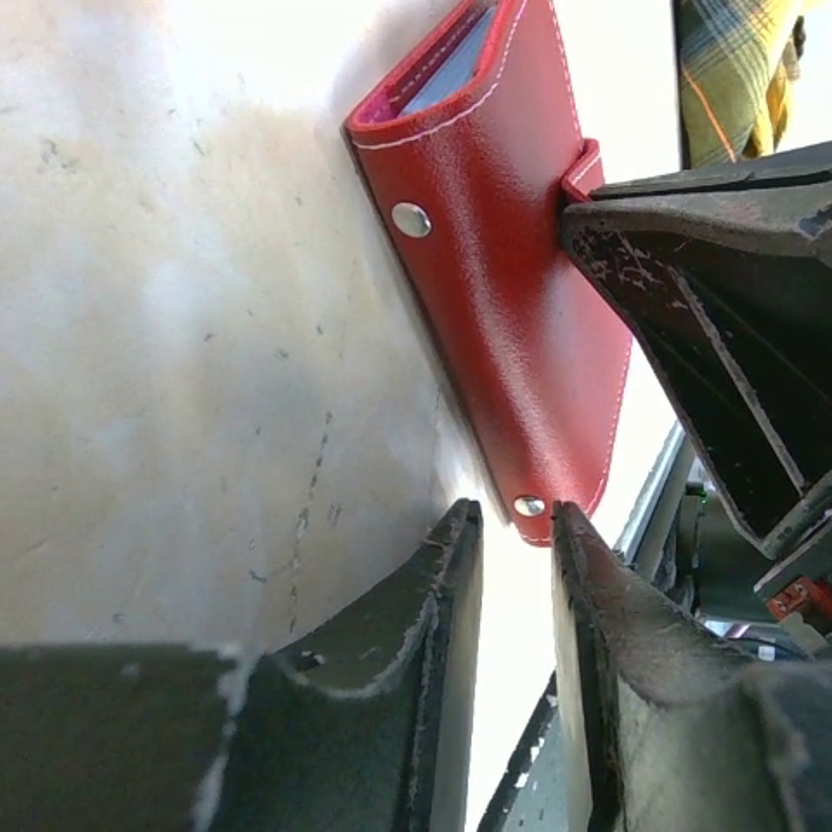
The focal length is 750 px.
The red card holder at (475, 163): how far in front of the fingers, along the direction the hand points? 30 millimetres.
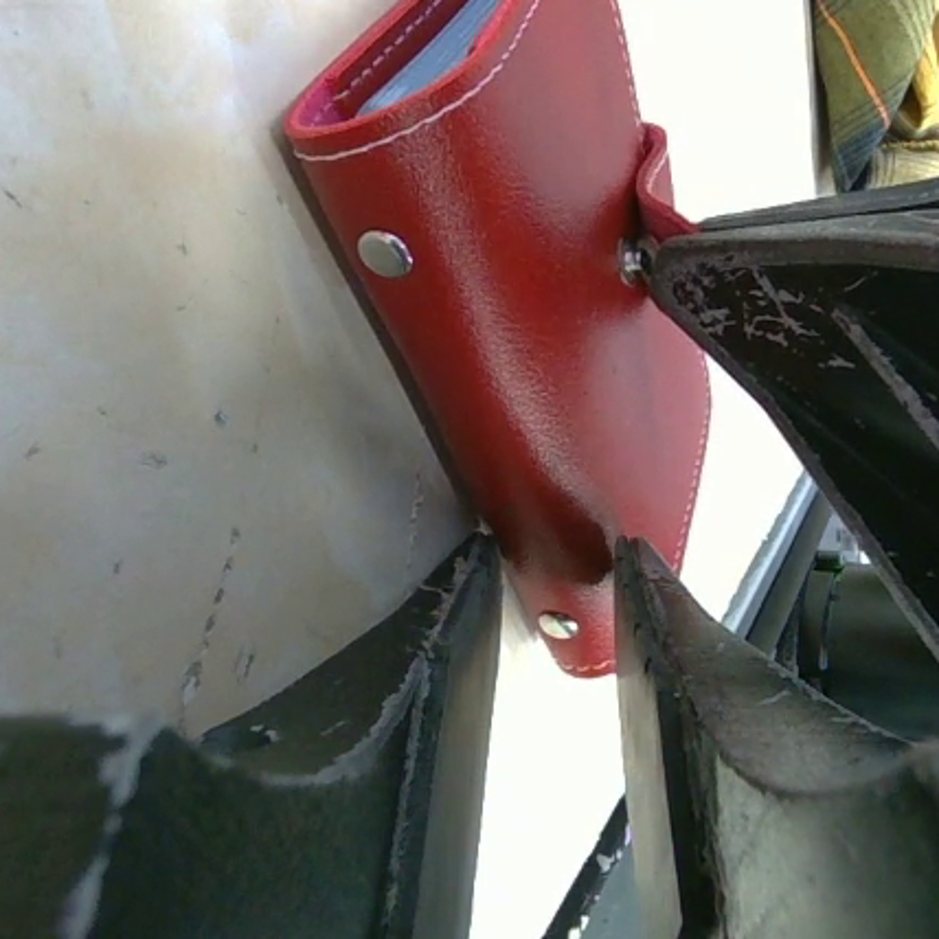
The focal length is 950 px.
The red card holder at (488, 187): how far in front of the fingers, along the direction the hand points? 16 millimetres.
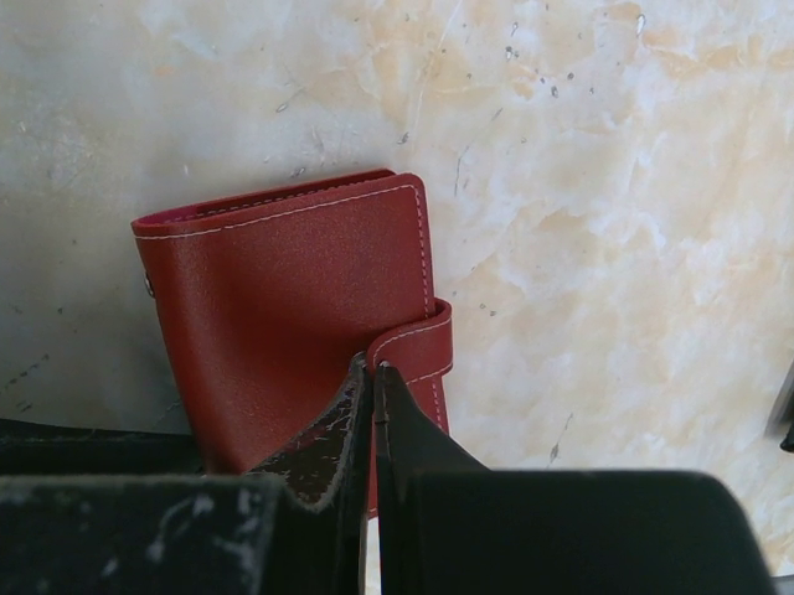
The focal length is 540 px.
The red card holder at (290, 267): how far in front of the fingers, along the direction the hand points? 16 millimetres.
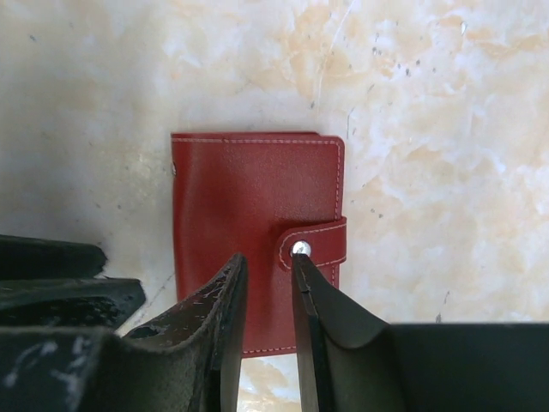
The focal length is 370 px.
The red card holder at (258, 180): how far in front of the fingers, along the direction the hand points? 36 millimetres.
